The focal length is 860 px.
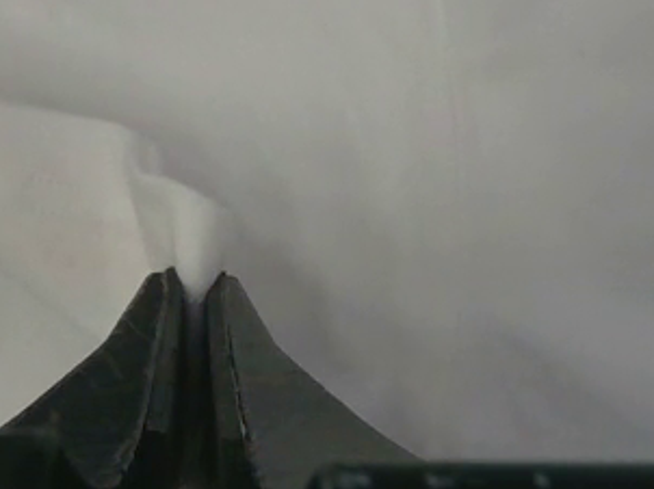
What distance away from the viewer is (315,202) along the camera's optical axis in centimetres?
17.7

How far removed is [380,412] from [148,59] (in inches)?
3.97

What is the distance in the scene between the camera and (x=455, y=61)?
0.17m

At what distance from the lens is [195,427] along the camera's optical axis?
10.9 centimetres

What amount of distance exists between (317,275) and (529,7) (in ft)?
0.21

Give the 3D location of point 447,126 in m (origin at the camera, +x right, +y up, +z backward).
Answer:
(0.022, 0.023, -0.166)

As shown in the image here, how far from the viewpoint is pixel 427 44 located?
0.556 feet

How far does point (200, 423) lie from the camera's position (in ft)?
0.36

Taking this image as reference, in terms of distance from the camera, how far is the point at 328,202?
176 mm

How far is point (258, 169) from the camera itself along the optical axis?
18.1cm

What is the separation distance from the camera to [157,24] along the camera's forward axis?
0.675 ft

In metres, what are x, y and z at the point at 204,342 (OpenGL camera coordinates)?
(-0.018, -0.014, -0.125)

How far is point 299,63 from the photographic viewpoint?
0.605 feet

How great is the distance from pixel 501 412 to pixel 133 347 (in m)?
0.08

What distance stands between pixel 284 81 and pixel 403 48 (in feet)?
0.09

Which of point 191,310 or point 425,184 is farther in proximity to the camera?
point 425,184

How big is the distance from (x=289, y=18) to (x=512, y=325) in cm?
8.2

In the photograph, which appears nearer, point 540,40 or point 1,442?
point 1,442

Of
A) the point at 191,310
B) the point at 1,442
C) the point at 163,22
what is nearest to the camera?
the point at 1,442

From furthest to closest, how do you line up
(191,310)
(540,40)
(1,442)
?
(540,40), (191,310), (1,442)

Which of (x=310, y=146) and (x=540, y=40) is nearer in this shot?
(x=540, y=40)

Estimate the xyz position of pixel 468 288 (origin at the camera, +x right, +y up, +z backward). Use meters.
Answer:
(0.025, -0.008, -0.162)
